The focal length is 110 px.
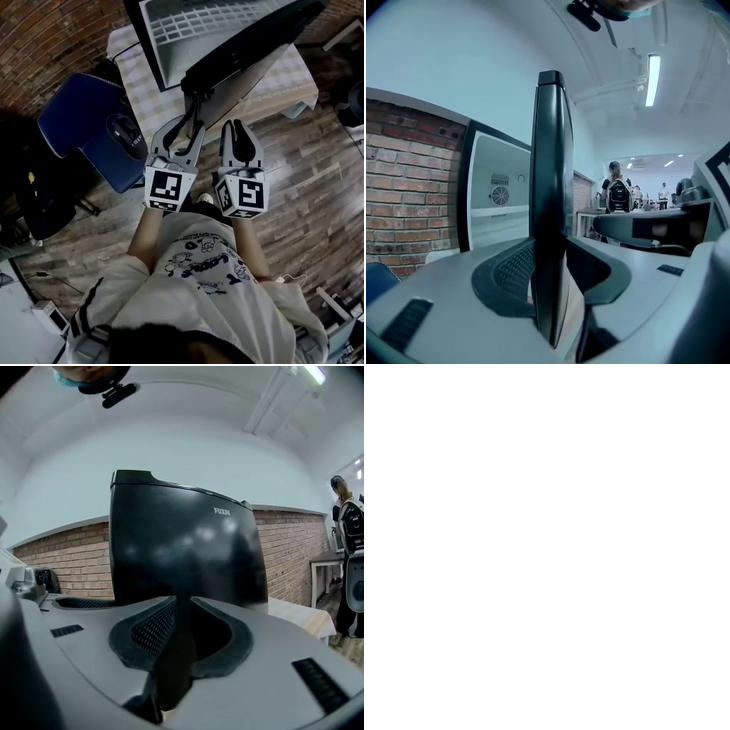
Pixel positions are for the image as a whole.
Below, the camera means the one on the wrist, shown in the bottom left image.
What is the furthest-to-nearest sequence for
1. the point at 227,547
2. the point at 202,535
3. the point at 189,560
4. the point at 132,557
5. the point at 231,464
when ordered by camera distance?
the point at 231,464
the point at 227,547
the point at 202,535
the point at 189,560
the point at 132,557

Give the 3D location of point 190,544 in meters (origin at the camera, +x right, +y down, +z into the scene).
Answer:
(0.013, -0.005, 0.172)

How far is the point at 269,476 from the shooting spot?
870mm

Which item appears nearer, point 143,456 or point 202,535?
point 202,535

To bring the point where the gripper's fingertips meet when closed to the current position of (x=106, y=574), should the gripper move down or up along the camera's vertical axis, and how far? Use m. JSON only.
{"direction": "down", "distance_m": 0.146}

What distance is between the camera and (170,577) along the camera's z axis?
15.1 centimetres

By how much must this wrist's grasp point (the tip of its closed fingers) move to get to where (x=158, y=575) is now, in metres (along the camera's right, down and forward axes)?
(-0.026, -0.012, 0.038)

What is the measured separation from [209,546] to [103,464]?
1.151 metres

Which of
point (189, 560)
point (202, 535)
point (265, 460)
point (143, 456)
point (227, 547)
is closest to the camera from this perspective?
point (189, 560)

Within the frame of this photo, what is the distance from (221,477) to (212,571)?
0.912m

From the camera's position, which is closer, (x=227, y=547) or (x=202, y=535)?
(x=202, y=535)

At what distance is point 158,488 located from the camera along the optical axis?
0.553 feet

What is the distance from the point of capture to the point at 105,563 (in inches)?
28.04

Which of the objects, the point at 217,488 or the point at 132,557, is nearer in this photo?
the point at 132,557

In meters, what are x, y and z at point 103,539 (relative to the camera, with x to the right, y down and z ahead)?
(-0.610, -0.061, 0.736)

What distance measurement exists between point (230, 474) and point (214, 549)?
3.158 ft

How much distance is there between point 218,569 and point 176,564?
0.083 m

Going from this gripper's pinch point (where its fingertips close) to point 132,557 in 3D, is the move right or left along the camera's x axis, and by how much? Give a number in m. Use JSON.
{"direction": "left", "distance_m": 0.061}

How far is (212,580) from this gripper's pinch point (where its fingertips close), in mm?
92

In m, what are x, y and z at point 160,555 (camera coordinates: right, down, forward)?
(-0.031, 0.011, 0.151)

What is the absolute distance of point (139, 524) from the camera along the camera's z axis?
0.483 feet

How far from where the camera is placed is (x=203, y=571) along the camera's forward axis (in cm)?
17.4

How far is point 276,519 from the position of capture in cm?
92.7

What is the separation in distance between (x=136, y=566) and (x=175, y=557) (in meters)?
0.056

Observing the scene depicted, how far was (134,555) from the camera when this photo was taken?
0.140 metres

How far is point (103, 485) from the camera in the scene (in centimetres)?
65.3

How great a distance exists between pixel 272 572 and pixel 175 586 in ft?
3.694
